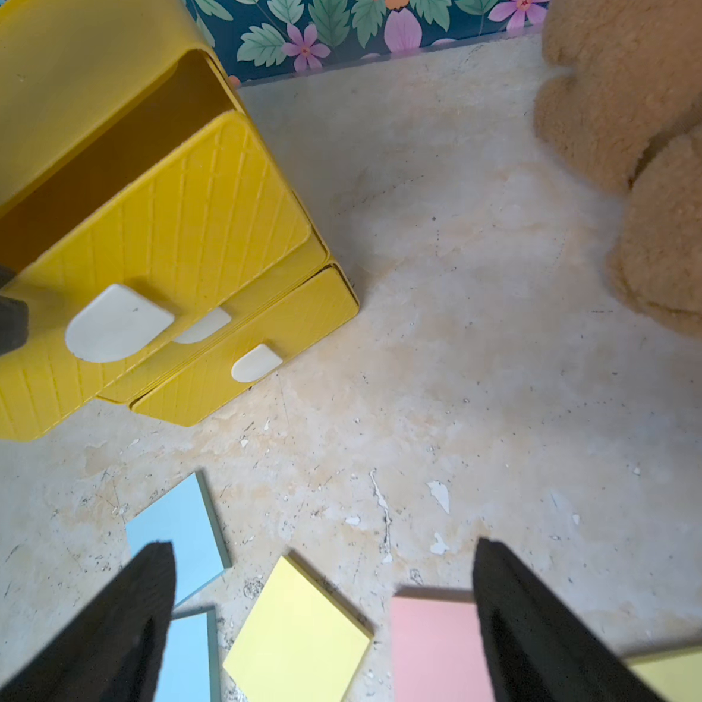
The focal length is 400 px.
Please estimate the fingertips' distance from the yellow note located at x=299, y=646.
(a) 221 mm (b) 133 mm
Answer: a
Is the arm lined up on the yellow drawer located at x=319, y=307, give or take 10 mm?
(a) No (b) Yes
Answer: a
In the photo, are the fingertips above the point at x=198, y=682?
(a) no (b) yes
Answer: b
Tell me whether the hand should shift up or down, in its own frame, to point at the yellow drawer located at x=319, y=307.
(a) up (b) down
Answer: b
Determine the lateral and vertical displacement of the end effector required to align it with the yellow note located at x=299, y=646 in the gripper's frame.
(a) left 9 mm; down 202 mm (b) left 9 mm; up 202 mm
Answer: a
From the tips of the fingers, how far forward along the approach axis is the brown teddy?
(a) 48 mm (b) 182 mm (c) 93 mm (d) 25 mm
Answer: b
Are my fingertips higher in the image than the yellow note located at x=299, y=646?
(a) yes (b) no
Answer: a
